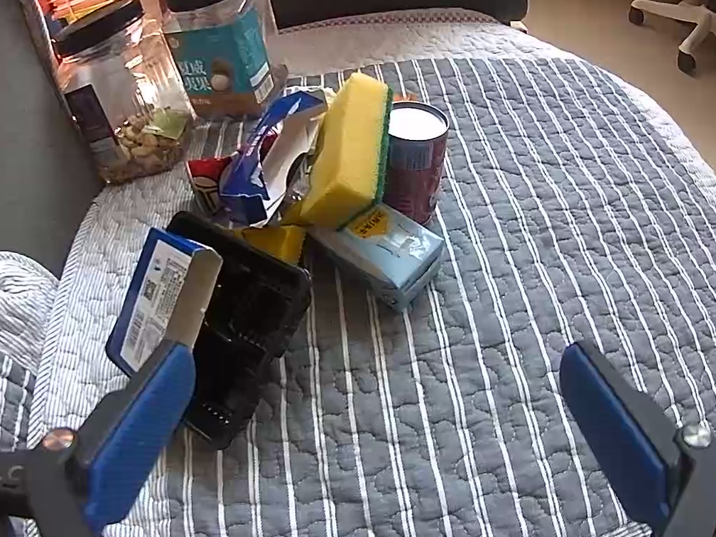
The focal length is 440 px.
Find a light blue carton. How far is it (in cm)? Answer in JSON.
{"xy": [387, 252], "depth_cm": 28.1}
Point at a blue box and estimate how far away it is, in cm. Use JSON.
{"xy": [160, 295], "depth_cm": 23.0}
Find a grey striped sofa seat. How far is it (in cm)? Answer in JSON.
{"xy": [466, 343], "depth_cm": 27.5}
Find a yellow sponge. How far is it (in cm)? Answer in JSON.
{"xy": [351, 151], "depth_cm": 24.5}
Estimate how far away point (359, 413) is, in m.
0.25
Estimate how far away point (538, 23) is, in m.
1.20
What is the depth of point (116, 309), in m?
0.30
